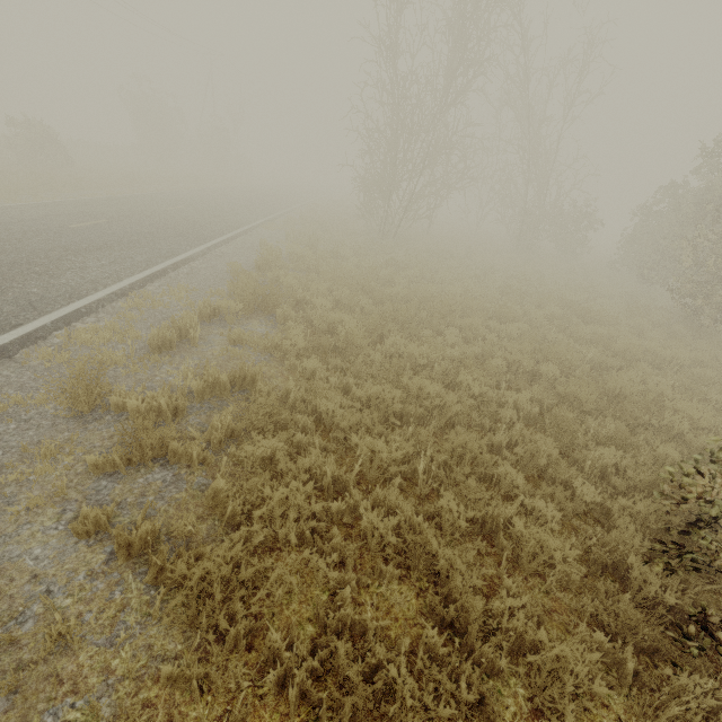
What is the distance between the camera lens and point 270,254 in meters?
10.7

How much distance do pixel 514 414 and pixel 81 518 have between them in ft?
18.0

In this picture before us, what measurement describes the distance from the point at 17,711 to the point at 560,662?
11.7 feet

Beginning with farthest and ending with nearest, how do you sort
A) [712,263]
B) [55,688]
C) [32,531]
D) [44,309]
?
[712,263]
[44,309]
[32,531]
[55,688]

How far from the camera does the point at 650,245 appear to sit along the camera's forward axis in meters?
18.2

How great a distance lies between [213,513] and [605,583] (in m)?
4.05

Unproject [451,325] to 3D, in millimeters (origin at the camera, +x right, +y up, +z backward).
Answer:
(2362, 924, -9391)

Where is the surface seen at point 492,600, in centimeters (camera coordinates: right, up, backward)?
(110, -201, -302)

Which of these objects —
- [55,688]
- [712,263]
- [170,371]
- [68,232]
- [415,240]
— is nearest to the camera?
[55,688]

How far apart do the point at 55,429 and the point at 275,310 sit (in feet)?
15.7

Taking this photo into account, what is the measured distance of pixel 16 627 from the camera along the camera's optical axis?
251cm

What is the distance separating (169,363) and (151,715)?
14.3ft

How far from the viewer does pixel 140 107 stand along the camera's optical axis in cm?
3466

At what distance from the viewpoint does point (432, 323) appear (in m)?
9.02

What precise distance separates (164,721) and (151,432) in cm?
214

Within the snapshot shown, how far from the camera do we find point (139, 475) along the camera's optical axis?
149 inches

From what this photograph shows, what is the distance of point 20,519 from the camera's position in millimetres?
3168

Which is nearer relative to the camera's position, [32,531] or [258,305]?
[32,531]

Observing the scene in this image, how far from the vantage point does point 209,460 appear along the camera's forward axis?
4.02 metres

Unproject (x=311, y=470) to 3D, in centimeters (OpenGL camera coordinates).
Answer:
(-57, -128, -420)

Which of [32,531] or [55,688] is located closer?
[55,688]

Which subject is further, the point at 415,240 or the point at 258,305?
the point at 415,240

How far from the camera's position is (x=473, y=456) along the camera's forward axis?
5086 mm
